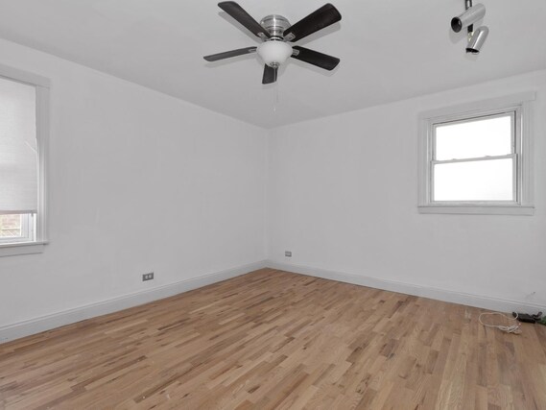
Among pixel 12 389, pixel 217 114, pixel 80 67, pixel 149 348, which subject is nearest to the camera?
pixel 12 389

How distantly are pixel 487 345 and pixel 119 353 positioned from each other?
131 inches

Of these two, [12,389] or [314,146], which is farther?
[314,146]

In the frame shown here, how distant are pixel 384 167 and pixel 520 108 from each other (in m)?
1.69

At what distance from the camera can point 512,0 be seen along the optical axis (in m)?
2.09

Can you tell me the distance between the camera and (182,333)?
288 centimetres

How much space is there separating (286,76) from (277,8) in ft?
3.95

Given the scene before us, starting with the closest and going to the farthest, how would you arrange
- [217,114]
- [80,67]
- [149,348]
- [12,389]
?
[12,389]
[149,348]
[80,67]
[217,114]

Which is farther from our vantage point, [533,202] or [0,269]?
[533,202]

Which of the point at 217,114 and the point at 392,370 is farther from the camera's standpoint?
the point at 217,114

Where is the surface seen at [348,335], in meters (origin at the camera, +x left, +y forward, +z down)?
(-0.75, 2.84, 1.29)

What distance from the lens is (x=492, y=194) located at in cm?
358

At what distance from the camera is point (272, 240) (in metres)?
5.76

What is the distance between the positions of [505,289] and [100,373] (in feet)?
14.1

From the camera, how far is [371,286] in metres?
4.42

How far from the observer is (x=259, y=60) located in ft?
9.89

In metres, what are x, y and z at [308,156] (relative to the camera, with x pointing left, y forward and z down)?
(-0.65, 5.24, -0.88)

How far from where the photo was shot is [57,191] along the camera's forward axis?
3.06 m

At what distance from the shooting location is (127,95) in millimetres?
3612

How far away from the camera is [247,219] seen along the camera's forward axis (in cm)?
537

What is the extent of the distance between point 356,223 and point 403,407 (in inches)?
119

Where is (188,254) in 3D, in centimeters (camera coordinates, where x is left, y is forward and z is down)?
(127, 434, 75)

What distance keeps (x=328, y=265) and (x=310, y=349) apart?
2.47m
